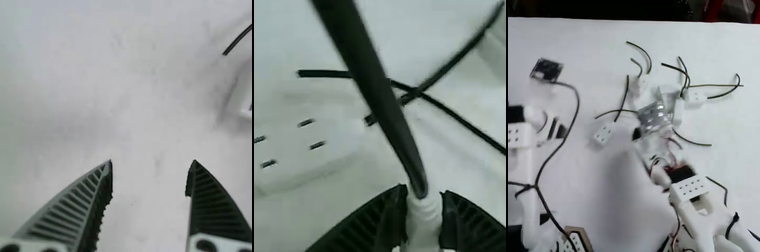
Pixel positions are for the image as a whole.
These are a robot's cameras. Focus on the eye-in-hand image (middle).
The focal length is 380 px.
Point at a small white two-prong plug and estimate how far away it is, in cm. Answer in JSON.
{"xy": [419, 238], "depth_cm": 12.3}
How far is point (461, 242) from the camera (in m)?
0.104
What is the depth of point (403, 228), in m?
0.125
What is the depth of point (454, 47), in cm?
23.5
